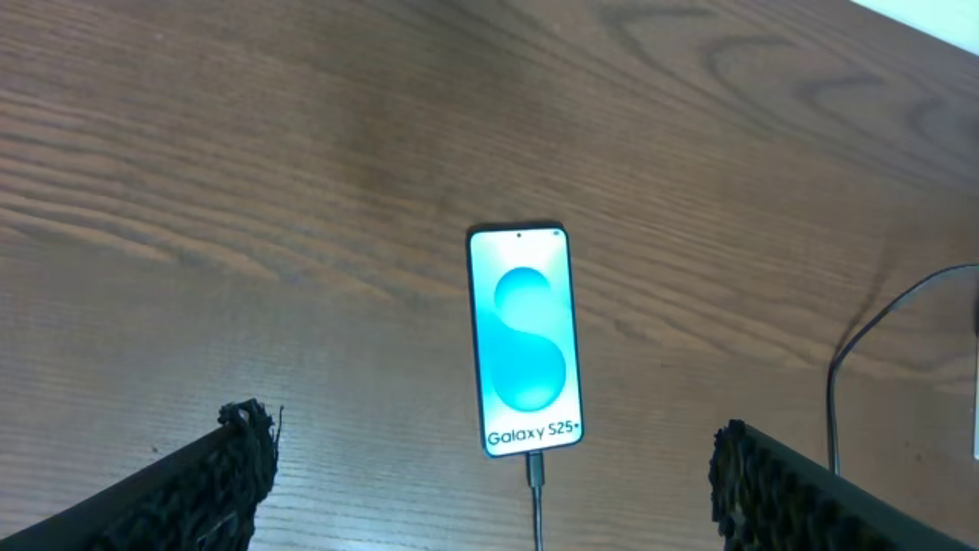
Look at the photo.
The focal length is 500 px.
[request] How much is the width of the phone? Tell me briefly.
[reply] Roughly 7.4 cm.
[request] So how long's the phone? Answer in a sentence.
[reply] It's about 15.9 cm long.
